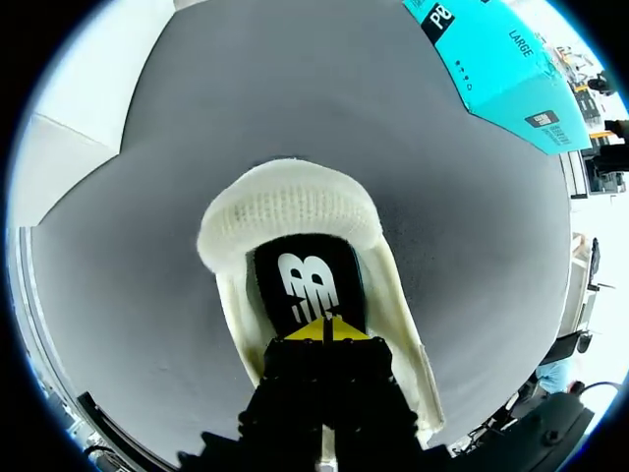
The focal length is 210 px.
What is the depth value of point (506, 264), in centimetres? 21 centimetres
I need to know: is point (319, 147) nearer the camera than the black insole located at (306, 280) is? No
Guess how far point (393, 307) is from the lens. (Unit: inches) 5 inches
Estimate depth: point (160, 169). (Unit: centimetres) 12 centimetres
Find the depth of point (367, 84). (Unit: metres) 0.15 metres
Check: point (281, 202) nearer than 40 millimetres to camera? No
